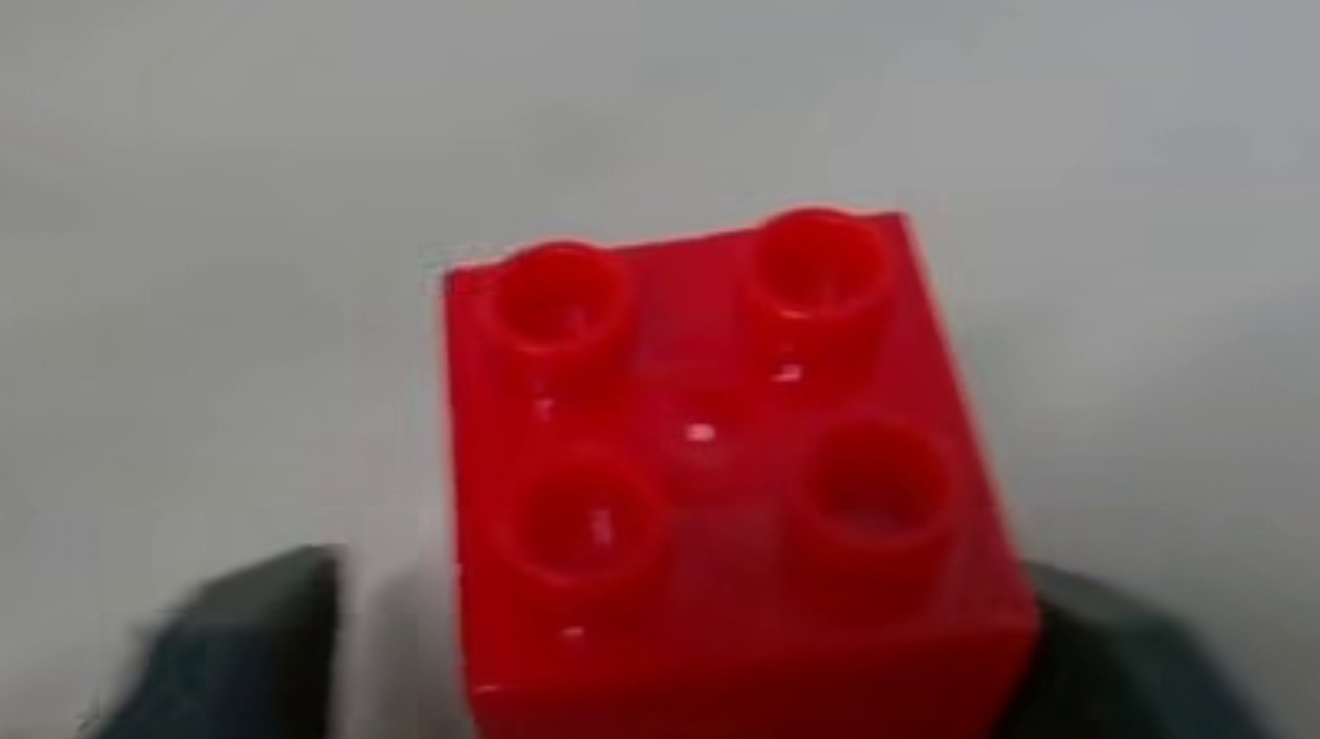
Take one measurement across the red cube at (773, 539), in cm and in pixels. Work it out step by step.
Actual size: about 3.2 cm
Edges: (460, 576), (1000, 513)
Size in pixels = sqrt((1000 - 460)^2 + (576 - 513)^2) = 544 px
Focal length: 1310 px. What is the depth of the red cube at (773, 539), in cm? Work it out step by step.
Distance from the camera = focal length * actual size / size in pixels = 1310 * 3.2 / 544 = 7.7 cm
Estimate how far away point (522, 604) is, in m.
0.076
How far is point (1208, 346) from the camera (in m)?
0.109
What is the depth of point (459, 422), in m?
0.084
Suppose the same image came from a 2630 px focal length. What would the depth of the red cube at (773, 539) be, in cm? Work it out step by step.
Distance from the camera = focal length * actual size / size in pixels = 2630 * 3.2 / 544 = 15.5 cm
